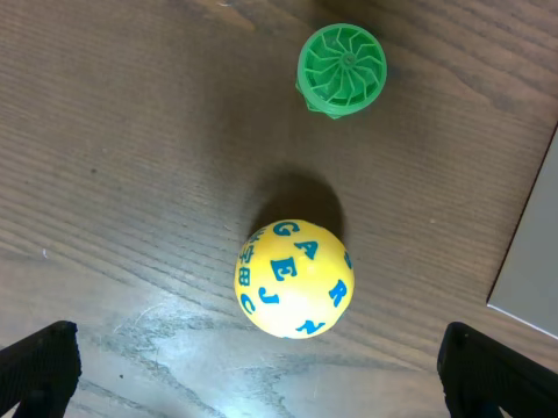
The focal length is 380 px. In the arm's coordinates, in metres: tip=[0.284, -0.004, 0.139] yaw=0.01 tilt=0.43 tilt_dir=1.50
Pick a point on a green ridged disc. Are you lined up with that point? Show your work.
Green ridged disc: at (341, 70)
Where the gripper would land: (244, 270)
Offset right in the picture ≈ 0.055 m
Offset up in the picture ≈ 0.111 m
Picture right, in the arm's axes = (cos(yaw), sin(yaw)) = (cos(0.01), sin(0.01)) = (1.000, 0.010)
Picture up, in the arm's axes = (-sin(yaw), cos(yaw)) = (-0.010, 1.000)
Move = offset right · picture right + offset up · picture up = 0.055 · (1.000, 0.010) + 0.111 · (-0.010, 1.000) = (0.054, 0.112) m
New position = tip + move = (0.284, -0.004) + (0.054, 0.112) = (0.338, 0.108) m
Distance to move = √(0.054² + 0.112²) = 0.124 m
Lined up (within 0.02 m)? 0.124 ≥ 0.02, so no
